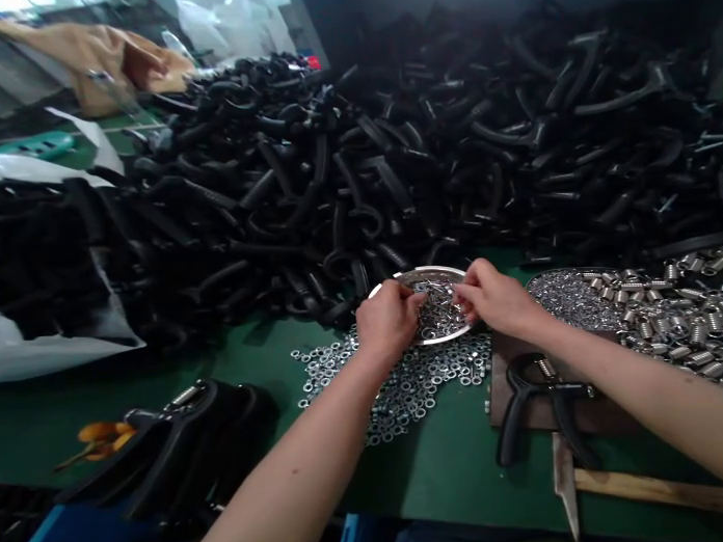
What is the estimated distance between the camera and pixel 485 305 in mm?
291

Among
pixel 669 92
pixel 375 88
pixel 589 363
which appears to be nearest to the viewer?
pixel 589 363

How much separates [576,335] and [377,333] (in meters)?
0.20

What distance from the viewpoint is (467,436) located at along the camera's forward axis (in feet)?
1.02

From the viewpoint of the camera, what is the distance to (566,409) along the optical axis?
0.27 meters

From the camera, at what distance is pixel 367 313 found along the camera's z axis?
370 mm

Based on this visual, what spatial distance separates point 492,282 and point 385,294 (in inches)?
4.99

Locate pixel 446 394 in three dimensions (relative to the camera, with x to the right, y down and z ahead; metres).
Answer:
(0.098, 0.195, 0.357)

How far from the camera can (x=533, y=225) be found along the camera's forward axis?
17.95 inches

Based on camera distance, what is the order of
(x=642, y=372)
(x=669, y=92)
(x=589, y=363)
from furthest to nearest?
(x=669, y=92) → (x=589, y=363) → (x=642, y=372)

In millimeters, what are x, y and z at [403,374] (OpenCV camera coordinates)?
(50, 169, 384)

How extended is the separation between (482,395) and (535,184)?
1.146ft

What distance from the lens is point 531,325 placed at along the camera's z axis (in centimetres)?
25.7

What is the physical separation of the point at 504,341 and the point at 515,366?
1.66 inches

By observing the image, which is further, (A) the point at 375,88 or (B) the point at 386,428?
(A) the point at 375,88

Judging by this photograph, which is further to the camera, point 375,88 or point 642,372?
point 375,88

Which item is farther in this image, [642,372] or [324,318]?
[324,318]

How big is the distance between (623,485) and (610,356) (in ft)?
0.57

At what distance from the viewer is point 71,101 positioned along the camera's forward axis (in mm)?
1968

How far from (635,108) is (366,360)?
0.48 meters

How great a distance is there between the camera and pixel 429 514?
10.77 inches

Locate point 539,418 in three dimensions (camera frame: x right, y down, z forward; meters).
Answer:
(0.179, 0.204, 0.284)

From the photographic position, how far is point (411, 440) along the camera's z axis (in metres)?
0.34
